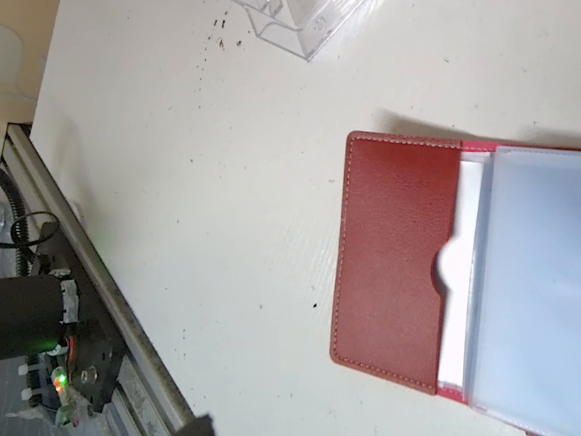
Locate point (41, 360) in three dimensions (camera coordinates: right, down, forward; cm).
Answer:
(-21.4, 12.0, 56.0)

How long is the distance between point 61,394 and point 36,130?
0.960ft

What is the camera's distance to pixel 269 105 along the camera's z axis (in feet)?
0.962

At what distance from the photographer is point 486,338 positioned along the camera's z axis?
0.174 metres

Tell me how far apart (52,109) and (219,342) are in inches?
15.46

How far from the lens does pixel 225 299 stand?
331 millimetres

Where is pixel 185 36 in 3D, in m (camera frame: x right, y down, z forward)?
(-0.068, -0.121, 0.373)

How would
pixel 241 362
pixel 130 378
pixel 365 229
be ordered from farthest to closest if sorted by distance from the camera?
pixel 130 378, pixel 241 362, pixel 365 229

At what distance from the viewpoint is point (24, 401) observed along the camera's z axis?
608mm

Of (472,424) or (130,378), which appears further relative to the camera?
(130,378)

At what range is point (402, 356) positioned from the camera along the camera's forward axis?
0.676ft

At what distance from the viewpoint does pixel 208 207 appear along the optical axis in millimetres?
348

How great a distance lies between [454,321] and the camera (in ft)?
0.610

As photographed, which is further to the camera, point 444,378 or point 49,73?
point 49,73

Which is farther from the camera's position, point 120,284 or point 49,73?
point 49,73

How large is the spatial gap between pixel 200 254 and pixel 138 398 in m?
0.140

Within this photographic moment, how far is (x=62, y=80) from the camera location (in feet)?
1.921

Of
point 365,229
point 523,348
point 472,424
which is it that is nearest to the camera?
point 523,348

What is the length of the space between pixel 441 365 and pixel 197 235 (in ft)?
0.688

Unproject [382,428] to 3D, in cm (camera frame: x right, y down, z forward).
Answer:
(4.4, 9.1, 22.7)

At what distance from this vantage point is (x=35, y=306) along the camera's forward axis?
1.656 feet

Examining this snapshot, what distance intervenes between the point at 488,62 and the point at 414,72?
0.128 feet
